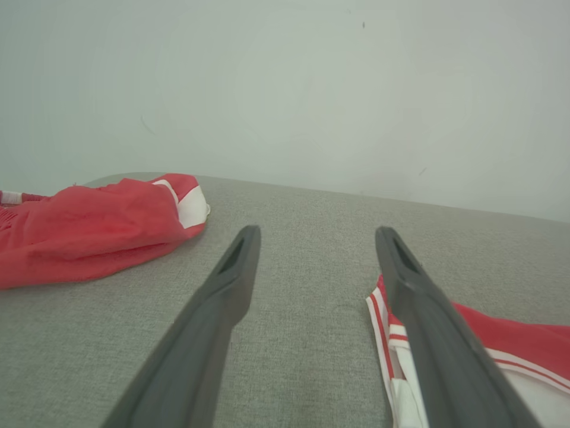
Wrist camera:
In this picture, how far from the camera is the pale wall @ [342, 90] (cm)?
52.5

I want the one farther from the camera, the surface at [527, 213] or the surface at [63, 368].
surface at [527, 213]

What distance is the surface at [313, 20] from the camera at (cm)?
47.6

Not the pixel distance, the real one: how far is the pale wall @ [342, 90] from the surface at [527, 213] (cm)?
51.1

